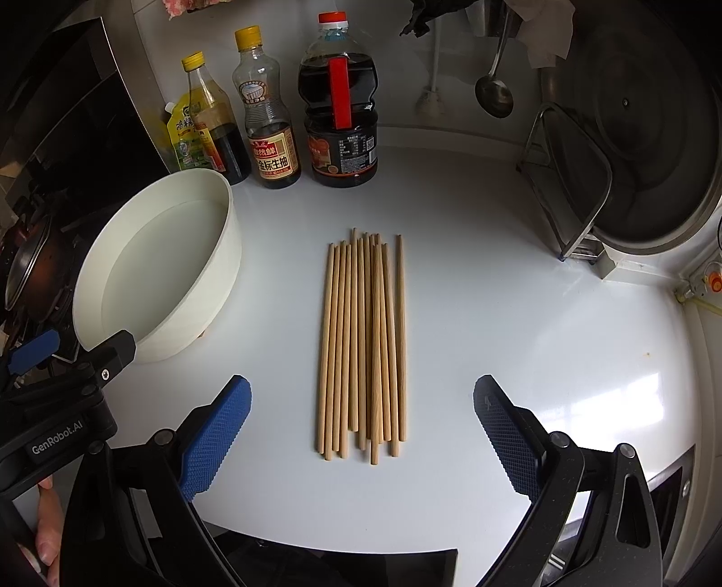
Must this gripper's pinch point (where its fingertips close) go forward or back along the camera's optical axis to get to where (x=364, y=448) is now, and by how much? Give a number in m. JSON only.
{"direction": "forward", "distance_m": 0.103}

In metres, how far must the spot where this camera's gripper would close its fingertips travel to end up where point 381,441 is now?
0.135

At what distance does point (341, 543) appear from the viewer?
0.627ft

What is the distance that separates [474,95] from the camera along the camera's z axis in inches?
13.03

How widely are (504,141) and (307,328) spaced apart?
1.540 ft

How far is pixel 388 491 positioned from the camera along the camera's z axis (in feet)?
0.708

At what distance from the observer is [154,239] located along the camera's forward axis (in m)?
0.331

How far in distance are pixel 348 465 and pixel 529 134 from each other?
0.541 metres

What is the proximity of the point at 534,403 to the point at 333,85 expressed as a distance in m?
0.413

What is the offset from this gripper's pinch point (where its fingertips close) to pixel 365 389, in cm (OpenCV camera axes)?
(0.1, 4.1, 12.7)

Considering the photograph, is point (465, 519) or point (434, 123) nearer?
point (465, 519)

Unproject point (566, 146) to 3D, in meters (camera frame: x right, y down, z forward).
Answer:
(0.292, -0.231, 0.264)

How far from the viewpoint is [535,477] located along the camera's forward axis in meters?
0.056

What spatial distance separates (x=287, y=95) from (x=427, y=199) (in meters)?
0.298

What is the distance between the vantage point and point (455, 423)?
242 millimetres

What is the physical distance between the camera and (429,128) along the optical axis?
1.318ft

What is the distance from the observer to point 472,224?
1.150 ft

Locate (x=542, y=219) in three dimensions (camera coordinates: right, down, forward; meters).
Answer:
(0.285, -0.140, 0.357)

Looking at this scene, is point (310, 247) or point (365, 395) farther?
point (310, 247)

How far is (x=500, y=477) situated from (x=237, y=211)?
486mm

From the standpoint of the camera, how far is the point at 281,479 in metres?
0.221

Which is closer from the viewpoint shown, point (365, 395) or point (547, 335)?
point (365, 395)

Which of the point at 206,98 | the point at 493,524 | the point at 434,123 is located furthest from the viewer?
the point at 434,123

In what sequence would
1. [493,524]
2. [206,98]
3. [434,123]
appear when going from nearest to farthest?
[493,524], [206,98], [434,123]

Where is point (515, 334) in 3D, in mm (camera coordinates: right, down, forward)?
(173, 31, 279)

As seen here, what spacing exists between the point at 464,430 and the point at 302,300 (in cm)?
21.9

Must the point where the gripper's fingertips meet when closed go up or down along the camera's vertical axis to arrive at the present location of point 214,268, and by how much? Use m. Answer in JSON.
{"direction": "up", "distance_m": 0.075}
